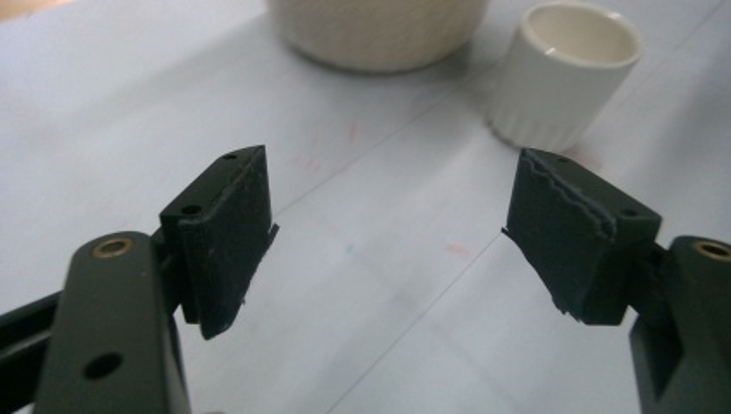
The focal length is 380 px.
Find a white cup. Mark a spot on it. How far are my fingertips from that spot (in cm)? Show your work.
Where the fingertips would meet: pixel (382, 191), depth ≈ 10.8 cm
White cup: pixel (568, 95), depth ≈ 19.6 cm
Forward = object depth - fingertip depth = 19.6 - 10.8 = 8.8 cm
Right of the fingertips ≈ 10.2 cm
Down from the fingertips ≈ -5.4 cm
Total distance = √(forward² + right² + down²) = √(8.8² + 10.2² + (-5.4)²) = 14.5 cm
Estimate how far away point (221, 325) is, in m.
0.082
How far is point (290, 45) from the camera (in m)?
0.296
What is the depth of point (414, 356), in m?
0.168
